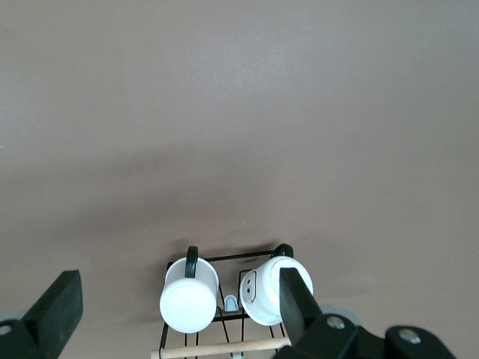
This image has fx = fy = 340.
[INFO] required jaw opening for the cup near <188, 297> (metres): 0.080
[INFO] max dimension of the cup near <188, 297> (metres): 0.128
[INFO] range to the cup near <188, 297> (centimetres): 50.3
